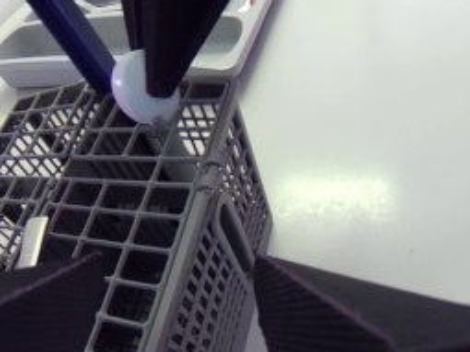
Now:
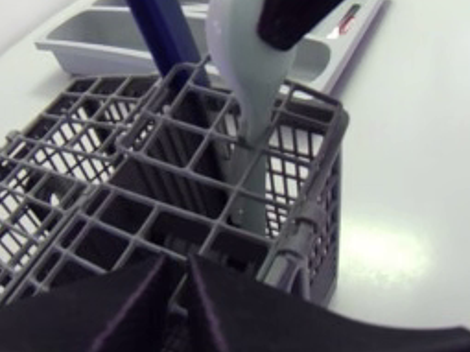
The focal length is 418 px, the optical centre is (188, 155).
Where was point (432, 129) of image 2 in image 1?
[344, 74]
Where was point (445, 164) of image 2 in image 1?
[359, 102]
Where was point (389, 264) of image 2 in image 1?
[321, 194]
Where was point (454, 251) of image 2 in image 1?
[377, 173]
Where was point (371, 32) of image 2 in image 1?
out of view
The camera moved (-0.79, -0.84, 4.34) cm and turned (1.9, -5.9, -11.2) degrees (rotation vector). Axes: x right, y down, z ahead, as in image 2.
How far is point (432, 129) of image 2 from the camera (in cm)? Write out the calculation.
Match in image 1: (344, 74)
Lens distortion: too large to triangulate
Estimated depth: about 28.5 cm
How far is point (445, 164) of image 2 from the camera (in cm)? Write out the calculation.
Match in image 1: (359, 102)
Lens distortion: too large to triangulate
Estimated depth: about 25.7 cm
